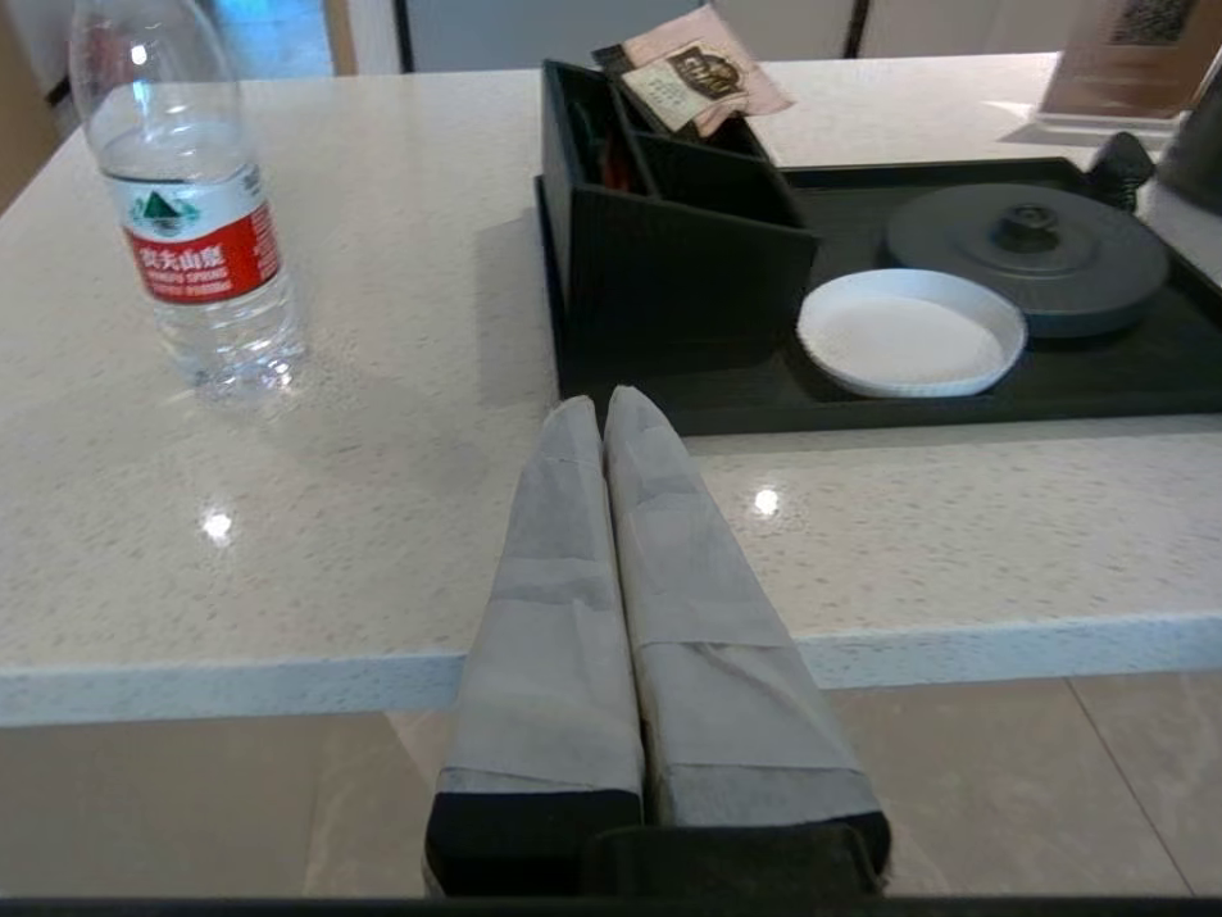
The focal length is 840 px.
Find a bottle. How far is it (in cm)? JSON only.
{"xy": [198, 218], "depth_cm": 30.4}
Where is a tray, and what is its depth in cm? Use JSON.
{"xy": [1177, 372], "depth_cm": 41.0}
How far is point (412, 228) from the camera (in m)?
0.527
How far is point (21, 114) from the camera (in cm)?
229.3
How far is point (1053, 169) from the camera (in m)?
0.556
